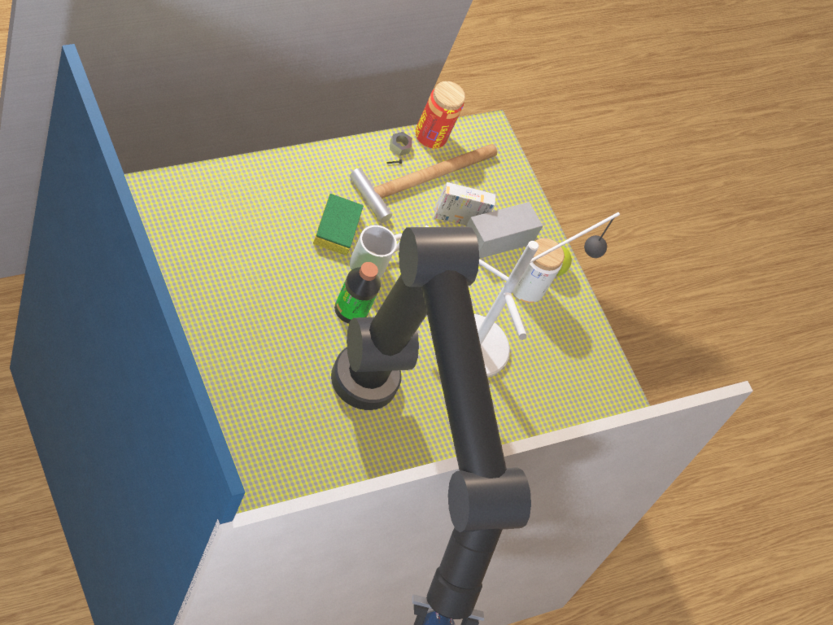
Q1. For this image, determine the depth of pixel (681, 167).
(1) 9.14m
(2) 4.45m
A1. (2)

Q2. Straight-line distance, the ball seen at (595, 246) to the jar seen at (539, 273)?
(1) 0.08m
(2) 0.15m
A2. (2)

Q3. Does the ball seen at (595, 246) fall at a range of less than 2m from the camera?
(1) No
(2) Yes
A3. (1)

